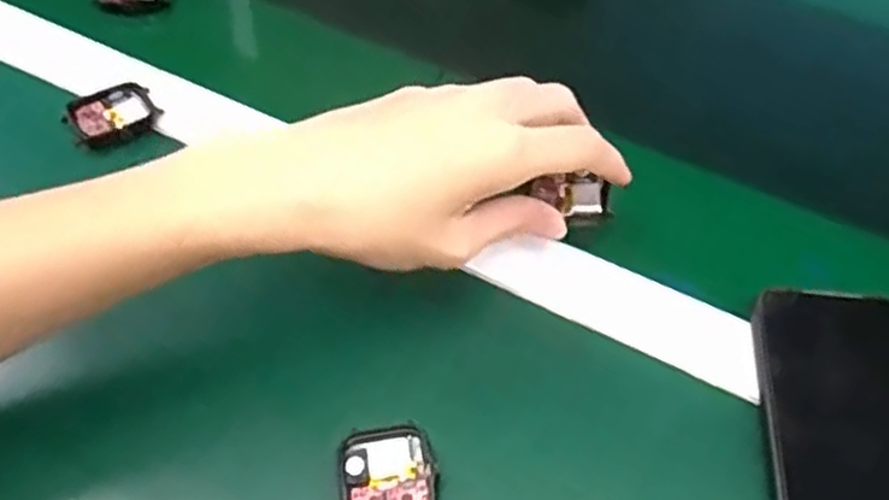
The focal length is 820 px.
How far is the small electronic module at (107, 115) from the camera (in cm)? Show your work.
Edge pixels: (72, 131), (154, 103)
Actual size ≈ 4.8 cm
Size in pixels = √((154 - 72)² + (131 - 103)²) = 87 px
Distance from the camera = focal length × actual size / size in pixels = 820 × 4.8 / 87 = 45.2 cm
